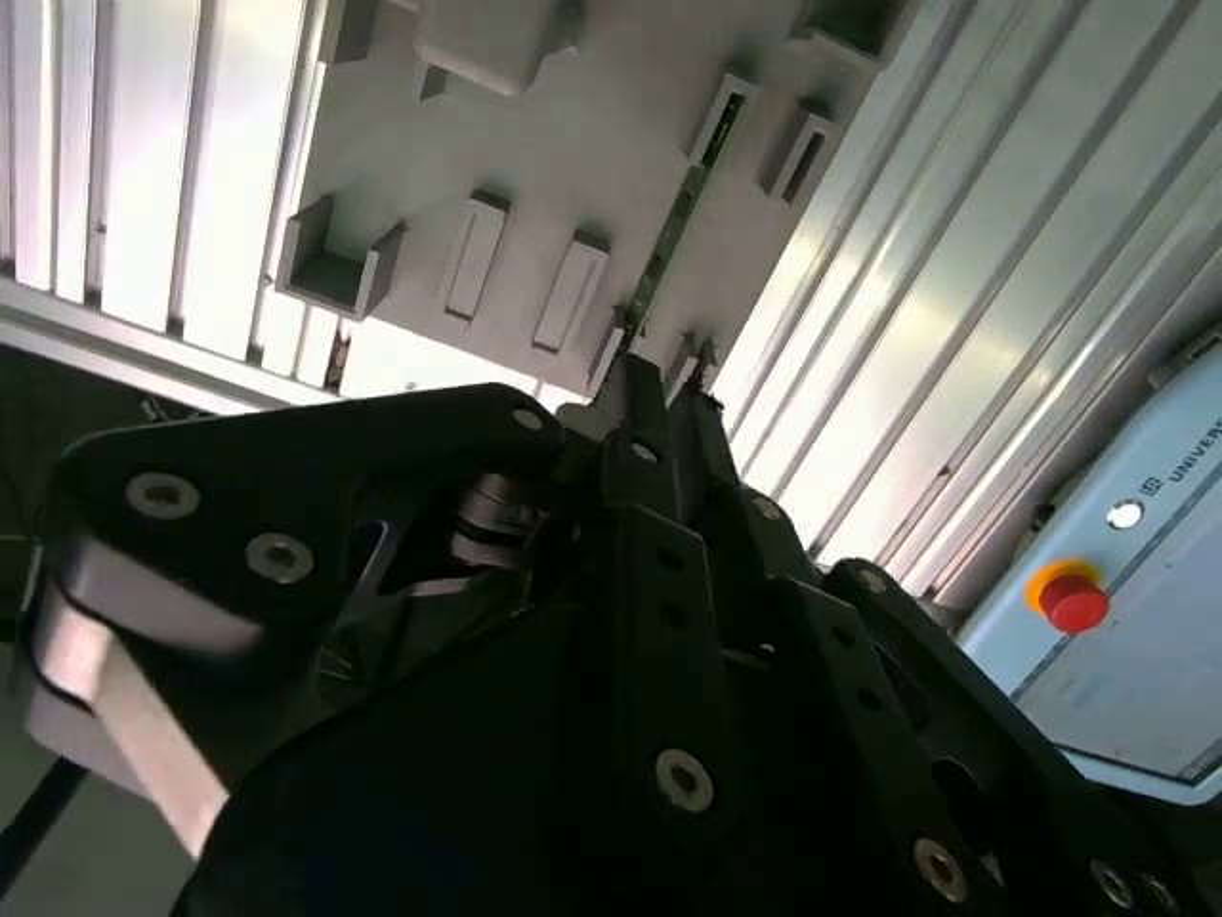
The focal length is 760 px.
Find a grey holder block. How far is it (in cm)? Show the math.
Location: (340, 285)
Edge pixels: (284, 236), (392, 276)
Size in the image = √((392 − 284)² + (276 − 236)²) = 115 px
Real size ≈ 4.5 cm
Distance from the camera = focal length × real size / size in the image = 760 × 4.5 / 115 = 29.7 cm
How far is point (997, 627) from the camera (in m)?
0.406
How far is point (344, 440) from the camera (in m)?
0.090
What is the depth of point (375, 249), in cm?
30.6
